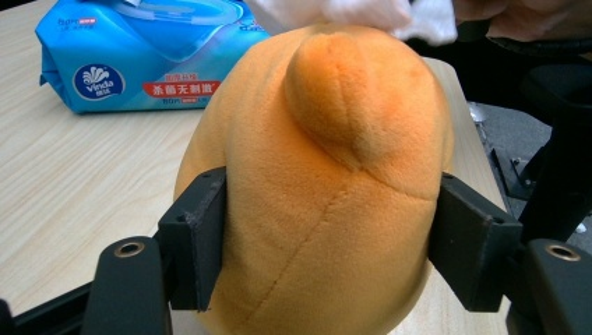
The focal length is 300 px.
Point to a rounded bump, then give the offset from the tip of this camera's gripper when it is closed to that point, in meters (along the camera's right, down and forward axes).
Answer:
[342,98], offset (0.001, -0.023, -0.047)

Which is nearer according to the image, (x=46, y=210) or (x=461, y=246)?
(x=461, y=246)

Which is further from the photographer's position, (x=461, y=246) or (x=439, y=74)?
(x=439, y=74)

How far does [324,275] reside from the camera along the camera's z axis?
7.3 cm

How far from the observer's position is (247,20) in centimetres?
25.9

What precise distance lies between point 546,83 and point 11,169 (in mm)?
460

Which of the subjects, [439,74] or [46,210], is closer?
[46,210]

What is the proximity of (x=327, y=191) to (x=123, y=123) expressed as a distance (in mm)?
237

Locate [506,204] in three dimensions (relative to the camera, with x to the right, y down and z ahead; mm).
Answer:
(795, 139, 1138)

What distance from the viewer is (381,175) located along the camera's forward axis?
2.80 inches

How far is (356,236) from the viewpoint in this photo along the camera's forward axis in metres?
0.072

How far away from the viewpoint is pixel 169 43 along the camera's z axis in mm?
232

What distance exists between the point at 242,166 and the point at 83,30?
22.6 cm

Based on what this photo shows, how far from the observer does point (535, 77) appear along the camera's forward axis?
0.307m

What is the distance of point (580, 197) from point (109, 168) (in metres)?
0.490

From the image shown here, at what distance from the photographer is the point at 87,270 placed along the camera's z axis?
0.160 metres

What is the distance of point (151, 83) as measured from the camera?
0.795 feet

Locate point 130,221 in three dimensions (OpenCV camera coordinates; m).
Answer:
(-0.101, 0.033, 0.184)
